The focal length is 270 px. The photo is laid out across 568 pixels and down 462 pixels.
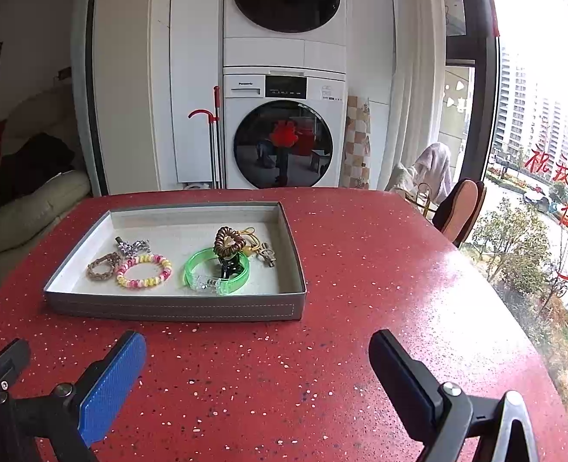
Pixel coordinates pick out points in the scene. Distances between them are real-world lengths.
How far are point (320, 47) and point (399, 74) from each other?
0.390m

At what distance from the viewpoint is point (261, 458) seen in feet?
0.435

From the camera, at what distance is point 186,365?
194 millimetres

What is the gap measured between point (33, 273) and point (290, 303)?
1.294ft

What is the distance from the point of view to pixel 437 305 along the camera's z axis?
0.916ft

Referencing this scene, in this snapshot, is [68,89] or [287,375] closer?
[287,375]

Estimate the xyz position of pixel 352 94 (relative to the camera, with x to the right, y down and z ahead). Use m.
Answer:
(0.390, -0.759, 1.304)

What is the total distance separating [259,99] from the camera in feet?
3.773

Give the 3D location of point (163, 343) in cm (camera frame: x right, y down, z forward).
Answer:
(-11.0, 10.3, 21.2)

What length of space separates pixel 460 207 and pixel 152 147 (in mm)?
1140

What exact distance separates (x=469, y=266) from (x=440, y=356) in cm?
21.1

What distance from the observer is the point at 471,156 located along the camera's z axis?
35.86 inches

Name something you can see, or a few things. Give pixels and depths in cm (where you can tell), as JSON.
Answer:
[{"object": "chair", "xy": [458, 208], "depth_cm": 72.1}, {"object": "brown coil hair tie", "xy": [228, 238]}, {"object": "silver clip", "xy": [133, 248], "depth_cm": 32.0}, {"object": "small key charm", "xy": [265, 256], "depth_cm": 32.7}, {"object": "braided tan bracelet", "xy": [103, 266]}, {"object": "pink-yellow bead bracelet", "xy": [144, 271]}]

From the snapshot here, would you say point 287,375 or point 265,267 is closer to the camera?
point 287,375

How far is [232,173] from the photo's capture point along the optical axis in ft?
4.302

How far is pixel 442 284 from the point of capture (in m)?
0.315

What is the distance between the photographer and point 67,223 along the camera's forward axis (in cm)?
40.8

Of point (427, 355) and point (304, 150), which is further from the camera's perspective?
point (304, 150)
